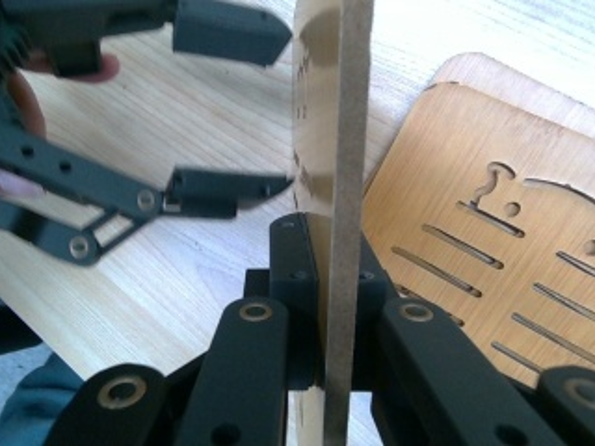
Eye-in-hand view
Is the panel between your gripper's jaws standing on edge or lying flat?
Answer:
Standing on edge
Please report the distance between the lens and the surface at (502, 272). Measure in cm.
Answer:
approx. 17.0 centimetres
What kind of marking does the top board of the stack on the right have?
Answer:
It has narrow slanted slots and a few curved and round shapes cut through it.
Check: the thin wooden panel at (339, 140) nearer than 15 centimetres to camera?
Answer:
yep
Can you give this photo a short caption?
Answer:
Gripper at work above a tabletop
Which sits further from the lens, the surface at (4, 244) or the surface at (569, 255)?
Answer:
the surface at (4, 244)
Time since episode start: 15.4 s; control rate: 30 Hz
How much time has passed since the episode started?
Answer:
15.4 s
